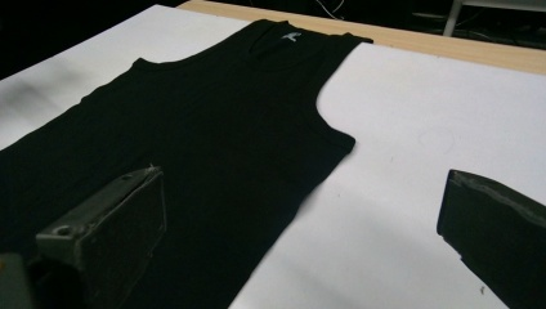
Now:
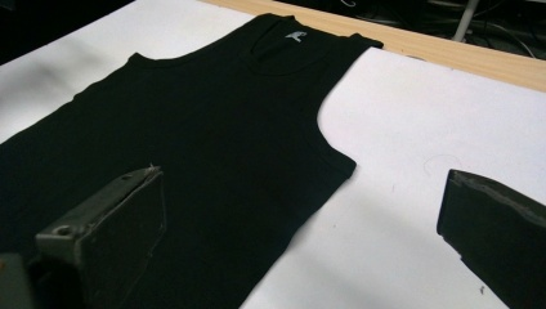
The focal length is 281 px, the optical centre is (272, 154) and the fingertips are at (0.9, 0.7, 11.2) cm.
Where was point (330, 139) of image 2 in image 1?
[329, 120]
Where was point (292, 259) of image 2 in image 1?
[301, 226]
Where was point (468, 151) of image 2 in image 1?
[459, 124]
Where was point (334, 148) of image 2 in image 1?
[334, 128]
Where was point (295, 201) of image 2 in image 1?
[300, 175]
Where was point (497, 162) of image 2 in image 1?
[487, 132]
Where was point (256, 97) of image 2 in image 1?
[257, 89]
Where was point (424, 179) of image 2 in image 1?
[420, 150]
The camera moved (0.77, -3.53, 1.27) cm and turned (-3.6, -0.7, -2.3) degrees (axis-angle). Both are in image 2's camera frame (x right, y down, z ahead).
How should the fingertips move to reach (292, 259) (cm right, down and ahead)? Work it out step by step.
Match in image 1: (301, 226)
Lens distortion: small
With the camera's turn undone = (301, 226) rotated by (3.6, 0.7, 2.3) degrees = (302, 209)
Parallax in y = 209 - 259 = -50 px
Pixels from centre = 209 - 154 = 55 px
Depth = (focal length * move down - pixels from centre * move ahead) / parallax = (281 * (-3.53) - 55 * 1.27) / (-50) = (-991.93 - 69.85) / (-50) = -1061.78 / (-50) = 21.2 cm
Right of the camera = (x - centre x) * depth / focal length = (292 - 272) * 21.2 / 281 = 1.5 cm
Down from the camera = (y - centre y) * depth / focal length = (259 - 154) * 21.2 / 281 = 7.9 cm
Offset = (right, down, depth) - fingertips = (1.5, 7.9, 21.2) - (0.9, 0.7, 11.2) = (0.6, 7.2, 10.0) cm
Between the fingers? no
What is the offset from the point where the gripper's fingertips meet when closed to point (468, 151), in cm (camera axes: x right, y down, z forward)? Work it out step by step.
Match in image 1: (459, 124)
Lens distortion: small
With the camera's turn undone = (459, 124) rotated by (3.6, 0.7, 2.3) degrees = (467, 113)
Parallax in y = 113 - 151 = -38 px
Pixels from centre = 113 - 154 = -41 px
Depth = (focal length * move down - pixels from centre * move ahead) / parallax = (281 * (-3.53) - (-41) * 1.27) / (-38) = (-991.93 - (-52.07)) / (-38) = -939.86 / (-38) = 24.7 cm
Right of the camera ≈ 17.4 cm
Down from the camera ≈ -0.3 cm
Offset = (right, down, depth) - fingertips = (17.4, -0.3, 24.7) - (0.9, 0.7, 11.2) = (16.5, -1.0, 13.5) cm
Between the fingers? no
